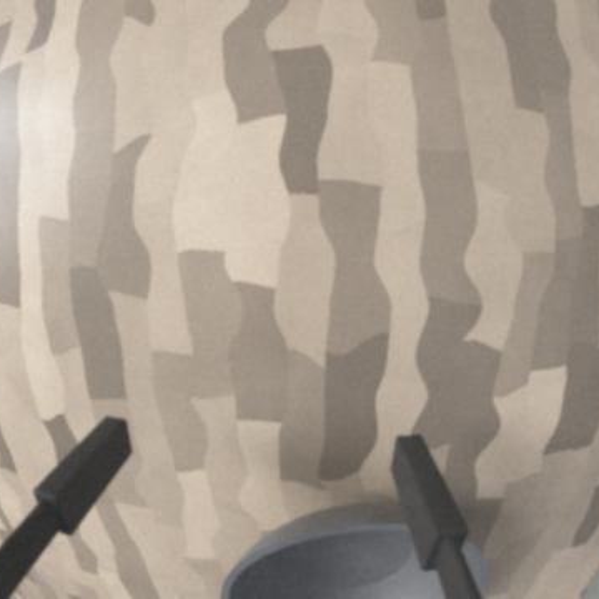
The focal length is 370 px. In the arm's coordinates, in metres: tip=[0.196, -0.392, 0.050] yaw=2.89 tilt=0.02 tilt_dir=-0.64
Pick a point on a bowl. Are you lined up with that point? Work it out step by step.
Bowl: pixel (341, 559)
Where the gripper would land: (267, 408)
Offset right in the picture: about 0.033 m
Offset up in the picture: about -0.075 m
Picture right, in the arm's axes = (cos(yaw), sin(yaw)) = (cos(2.89), sin(2.89)) = (-0.969, 0.249)
Picture up, in the arm's axes = (-sin(yaw), cos(yaw)) = (-0.249, -0.969)
Move = offset right * picture right + offset up * picture up = 0.033 * (-0.969, 0.249) + (-0.075) * (-0.249, -0.969) = (-0.013, 0.081) m
Goal = tip + move = (0.196, -0.392) + (-0.013, 0.081) = (0.183, -0.311) m
Distance to move = sqrt((-0.013)^2 + 0.081^2) = 0.082 m
Lined up (within 0.02 m)? 0.082 >= 0.02, so no
